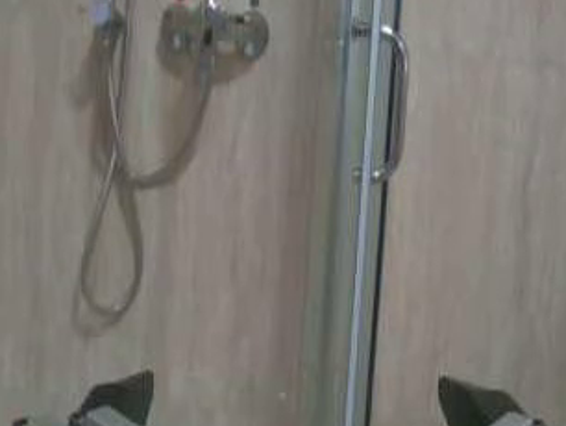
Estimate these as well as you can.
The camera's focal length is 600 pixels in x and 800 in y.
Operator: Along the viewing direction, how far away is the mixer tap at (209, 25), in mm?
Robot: 1099
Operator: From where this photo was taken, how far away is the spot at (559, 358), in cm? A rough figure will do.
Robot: 125
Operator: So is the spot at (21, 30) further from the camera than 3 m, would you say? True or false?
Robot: false
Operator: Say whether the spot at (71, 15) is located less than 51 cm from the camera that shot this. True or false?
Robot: false
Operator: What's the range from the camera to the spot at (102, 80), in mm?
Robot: 1156
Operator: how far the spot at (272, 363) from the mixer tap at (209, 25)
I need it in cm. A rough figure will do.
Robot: 51
